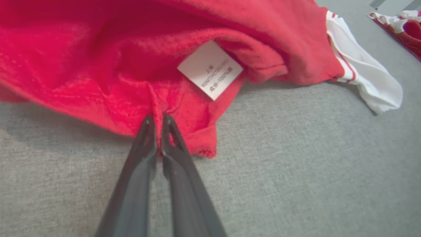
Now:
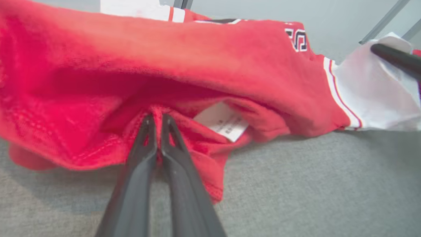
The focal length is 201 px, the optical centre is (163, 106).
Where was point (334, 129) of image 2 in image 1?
[326, 79]
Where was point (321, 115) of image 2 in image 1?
[315, 62]
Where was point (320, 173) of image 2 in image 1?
[307, 120]
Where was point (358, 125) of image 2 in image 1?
[352, 76]
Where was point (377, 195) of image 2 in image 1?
[362, 144]
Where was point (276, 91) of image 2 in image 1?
[268, 22]
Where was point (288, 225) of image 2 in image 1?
[268, 165]
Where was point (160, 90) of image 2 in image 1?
[137, 12]
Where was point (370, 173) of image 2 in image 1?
[357, 124]
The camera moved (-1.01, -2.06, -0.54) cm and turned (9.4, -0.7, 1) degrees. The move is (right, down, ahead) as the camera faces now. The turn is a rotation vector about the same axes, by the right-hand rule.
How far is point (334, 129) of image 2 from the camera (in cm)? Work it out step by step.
In image 1: (326, 79)
Lens distortion: too large to triangulate
Estimated depth ~ 19.6 cm
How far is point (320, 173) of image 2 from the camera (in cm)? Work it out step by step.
In image 1: (307, 120)
Lens distortion: too large to triangulate
Estimated depth ~ 16.4 cm
